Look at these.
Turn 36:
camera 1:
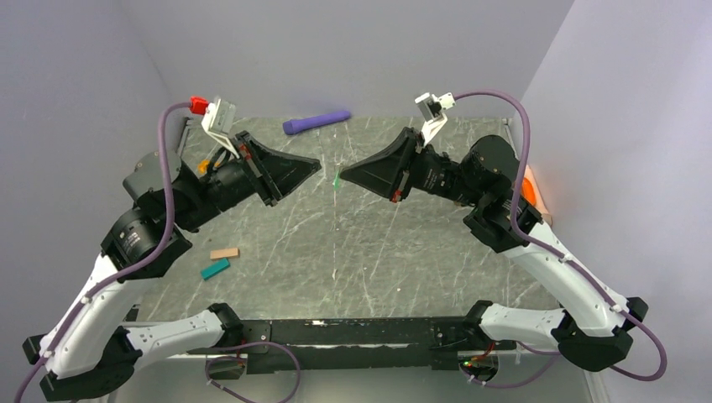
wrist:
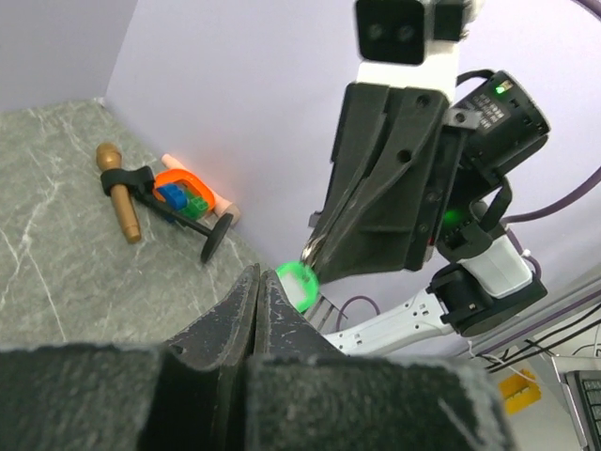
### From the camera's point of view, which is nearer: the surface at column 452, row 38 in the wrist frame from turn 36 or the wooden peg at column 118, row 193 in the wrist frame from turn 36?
the surface at column 452, row 38 in the wrist frame from turn 36

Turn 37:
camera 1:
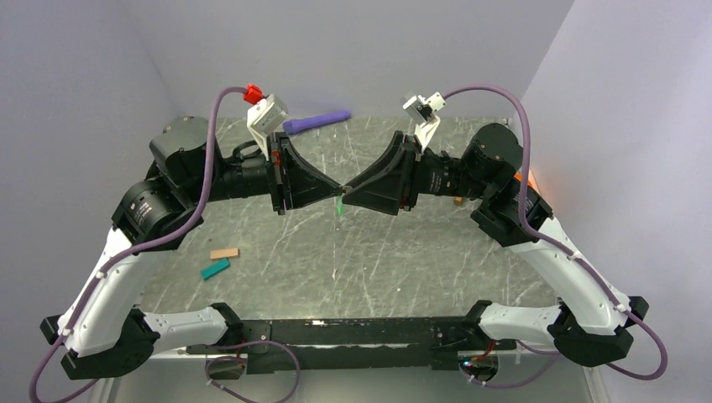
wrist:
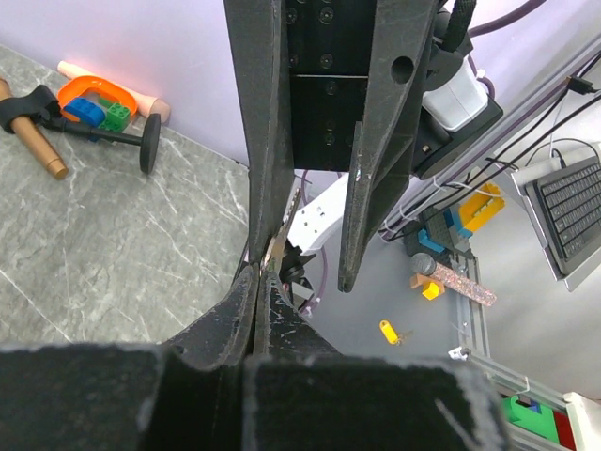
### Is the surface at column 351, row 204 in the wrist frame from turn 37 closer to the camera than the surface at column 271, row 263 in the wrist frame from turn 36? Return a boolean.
true

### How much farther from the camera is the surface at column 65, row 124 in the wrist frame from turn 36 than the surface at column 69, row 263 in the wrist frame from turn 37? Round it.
24 cm

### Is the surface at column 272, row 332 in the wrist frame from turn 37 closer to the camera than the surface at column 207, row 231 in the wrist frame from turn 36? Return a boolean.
true

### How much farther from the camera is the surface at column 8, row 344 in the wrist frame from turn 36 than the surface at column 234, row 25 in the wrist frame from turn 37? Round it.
37 cm

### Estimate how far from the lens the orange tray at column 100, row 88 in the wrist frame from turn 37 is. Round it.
75 cm

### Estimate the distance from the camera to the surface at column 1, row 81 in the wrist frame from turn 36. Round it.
71 cm

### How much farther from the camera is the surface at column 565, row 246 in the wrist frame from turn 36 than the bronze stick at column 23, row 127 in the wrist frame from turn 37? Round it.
11 cm

